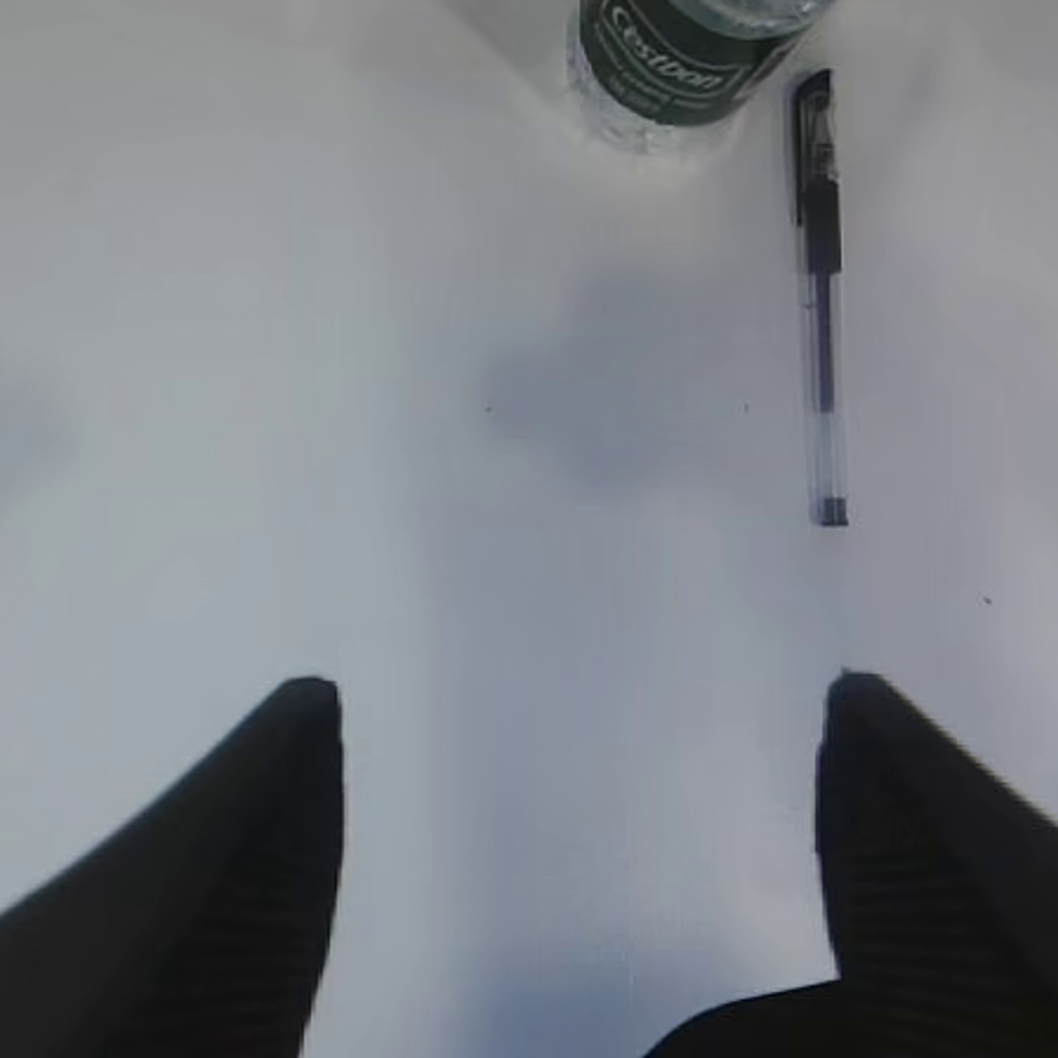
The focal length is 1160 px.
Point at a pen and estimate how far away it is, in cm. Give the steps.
Pixel: (814, 163)
Endpoints: (809, 79), (834, 526)
Size in pixels = √((834 − 809)² + (526 − 79)²) = 448 px
Actual size ≈ 14.9 cm
Depth = focal length × actual size ÷ size in pixels = 1160 × 14.9 ÷ 448 = 38.6 cm
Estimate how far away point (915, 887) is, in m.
0.092
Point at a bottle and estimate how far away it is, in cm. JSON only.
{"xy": [689, 15], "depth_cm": 29.4}
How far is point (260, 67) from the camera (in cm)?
35.1
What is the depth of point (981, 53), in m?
0.407
